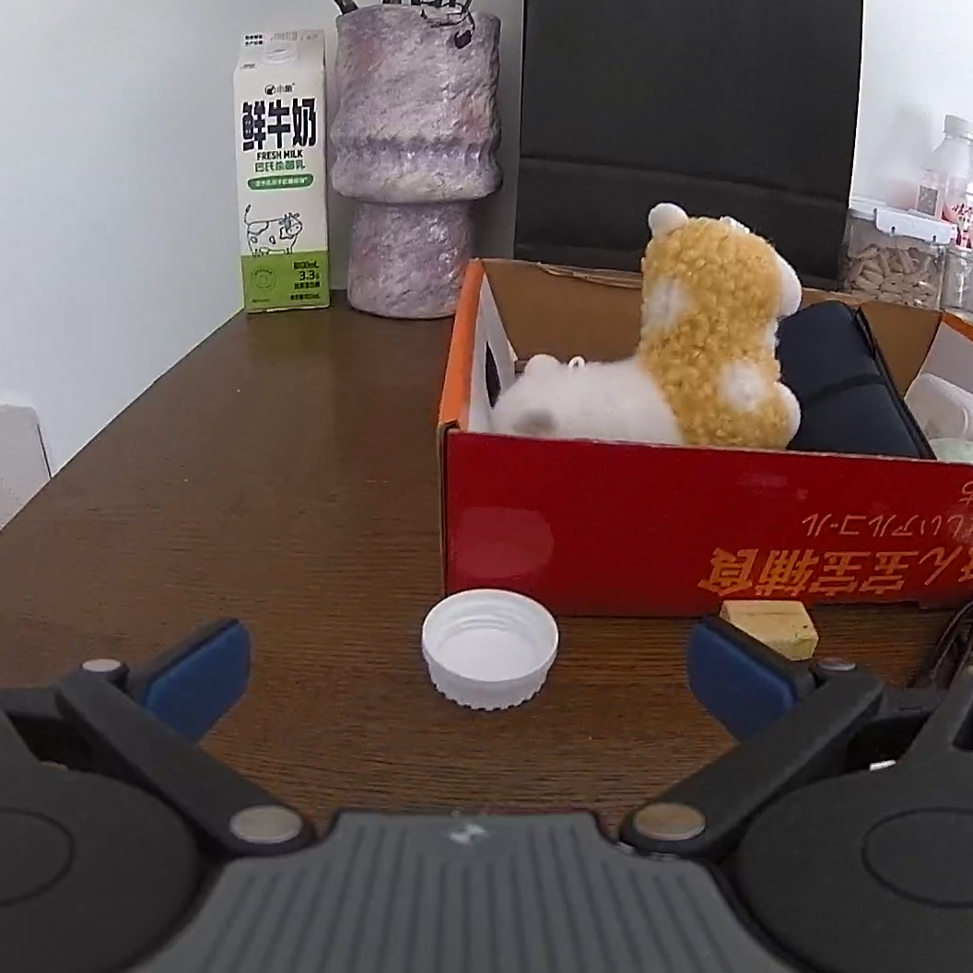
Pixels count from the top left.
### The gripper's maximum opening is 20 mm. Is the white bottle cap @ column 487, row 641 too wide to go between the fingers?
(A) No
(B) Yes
(B) Yes

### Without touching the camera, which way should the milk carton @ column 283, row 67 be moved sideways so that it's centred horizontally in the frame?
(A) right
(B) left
(A) right

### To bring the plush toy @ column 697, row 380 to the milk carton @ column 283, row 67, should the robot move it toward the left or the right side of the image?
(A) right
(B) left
(B) left

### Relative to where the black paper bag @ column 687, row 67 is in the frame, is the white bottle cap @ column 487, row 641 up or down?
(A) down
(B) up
(A) down

